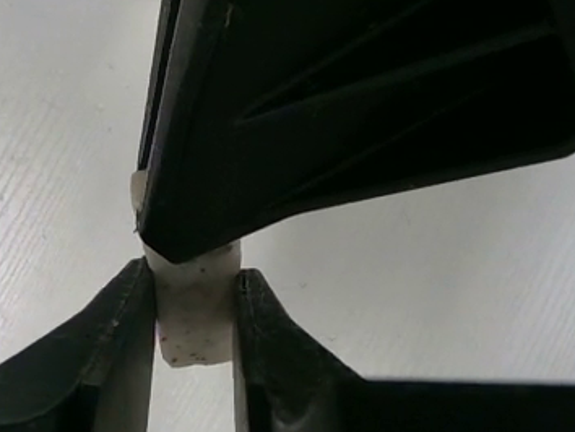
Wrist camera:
### What's the distance from the claw tips to the tan eraser at (195,293)?
~0.5 inches.

